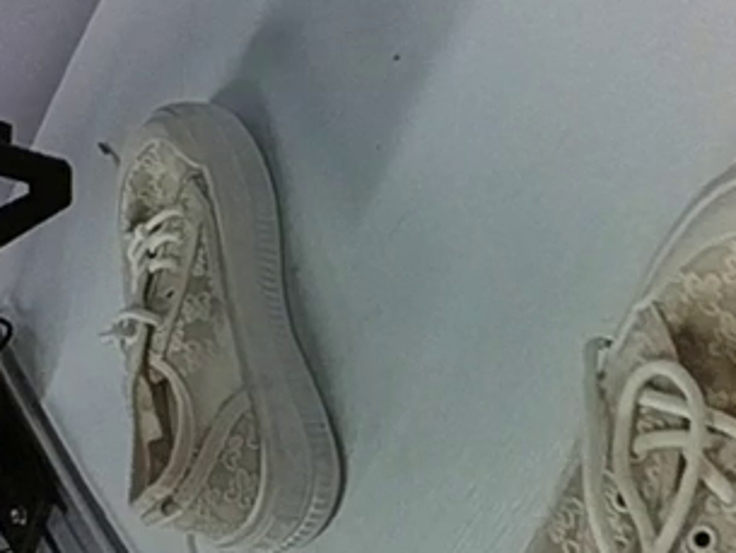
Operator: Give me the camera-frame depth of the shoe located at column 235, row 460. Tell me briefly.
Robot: Roughly 34.0cm.
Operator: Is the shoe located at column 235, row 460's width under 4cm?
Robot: no
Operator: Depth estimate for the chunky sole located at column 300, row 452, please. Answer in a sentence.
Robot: It's about 36.4cm away.
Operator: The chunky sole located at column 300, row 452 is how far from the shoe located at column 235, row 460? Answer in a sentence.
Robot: The distance is about 3.4cm.
